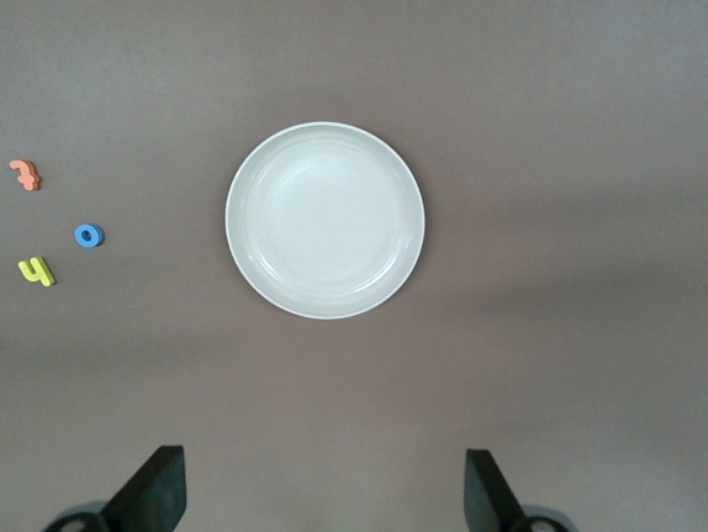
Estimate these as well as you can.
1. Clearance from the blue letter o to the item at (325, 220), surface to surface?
About 14.0 centimetres.
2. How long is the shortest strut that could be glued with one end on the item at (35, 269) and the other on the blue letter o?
About 4.6 centimetres.
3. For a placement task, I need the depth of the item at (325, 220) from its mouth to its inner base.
About 1.5 centimetres.
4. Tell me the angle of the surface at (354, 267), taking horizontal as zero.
About 2°.
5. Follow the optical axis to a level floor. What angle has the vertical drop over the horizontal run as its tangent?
About 74°.
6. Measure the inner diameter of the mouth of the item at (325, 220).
About 18.6 centimetres.
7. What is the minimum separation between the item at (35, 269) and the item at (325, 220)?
About 20.7 centimetres.
